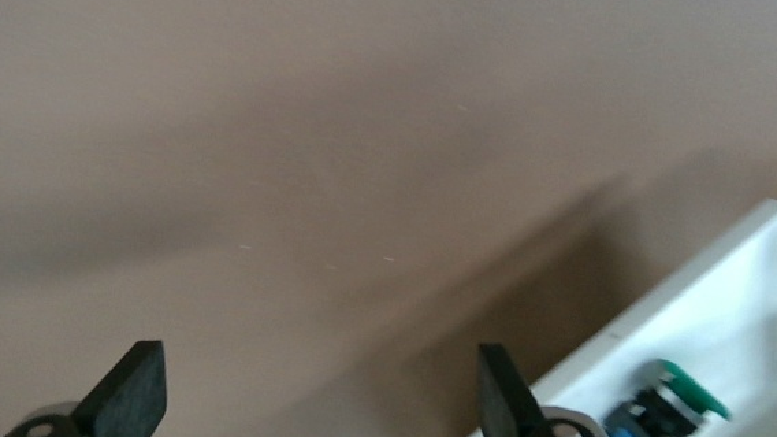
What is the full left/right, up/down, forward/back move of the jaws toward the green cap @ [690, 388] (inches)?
To bring the fingertips to the green cap @ [690, 388], the gripper must move 8.2 inches to the right, 3.1 inches down and 5.5 inches forward.

